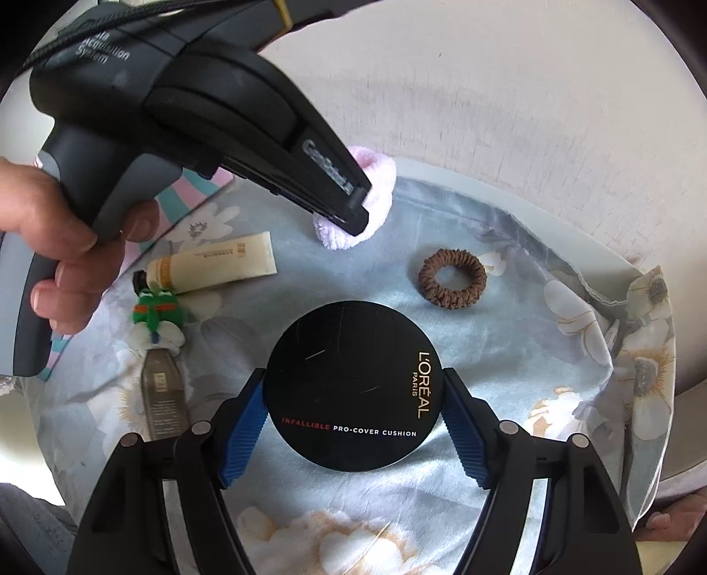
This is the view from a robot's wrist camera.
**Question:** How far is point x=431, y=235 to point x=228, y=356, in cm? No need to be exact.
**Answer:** ~17 centimeters

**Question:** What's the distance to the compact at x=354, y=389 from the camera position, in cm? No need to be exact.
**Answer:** ~10 centimeters

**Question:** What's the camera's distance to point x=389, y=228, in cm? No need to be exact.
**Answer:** ~20 centimeters

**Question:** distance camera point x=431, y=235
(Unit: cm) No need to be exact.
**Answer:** ~20 centimeters

